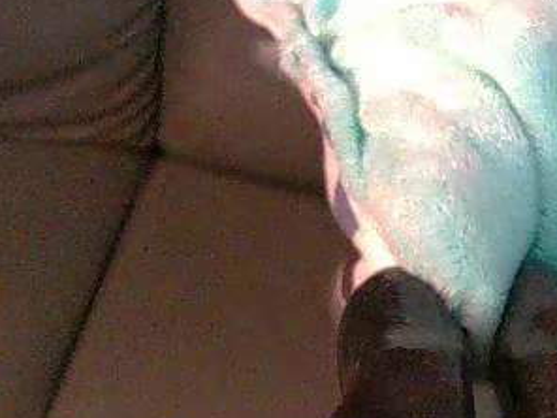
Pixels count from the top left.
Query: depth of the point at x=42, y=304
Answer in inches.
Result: about 19.8 in
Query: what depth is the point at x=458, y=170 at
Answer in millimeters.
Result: about 94 mm
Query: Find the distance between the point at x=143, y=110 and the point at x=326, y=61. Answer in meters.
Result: about 0.485 m
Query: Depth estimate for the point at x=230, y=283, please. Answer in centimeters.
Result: about 53.4 cm
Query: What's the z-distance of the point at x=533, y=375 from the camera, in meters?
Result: about 0.068 m
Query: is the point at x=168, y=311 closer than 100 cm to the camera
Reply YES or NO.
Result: YES
